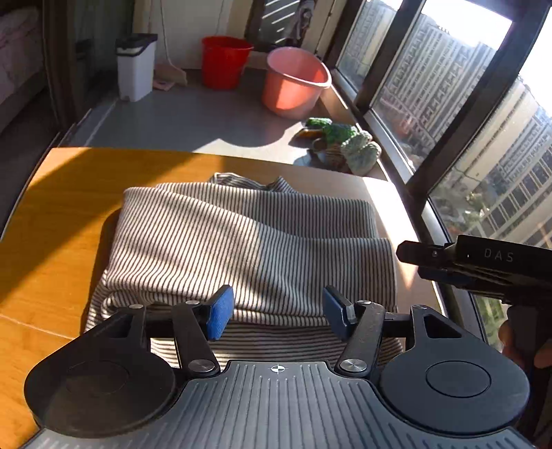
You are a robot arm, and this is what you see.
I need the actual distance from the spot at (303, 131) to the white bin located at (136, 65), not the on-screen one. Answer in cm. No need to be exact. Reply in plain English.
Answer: Best guess: 96 centimetres.
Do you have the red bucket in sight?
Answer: yes
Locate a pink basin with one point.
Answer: (296, 82)
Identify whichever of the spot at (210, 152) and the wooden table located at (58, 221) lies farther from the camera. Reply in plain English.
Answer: The spot at (210, 152) is the farther one.
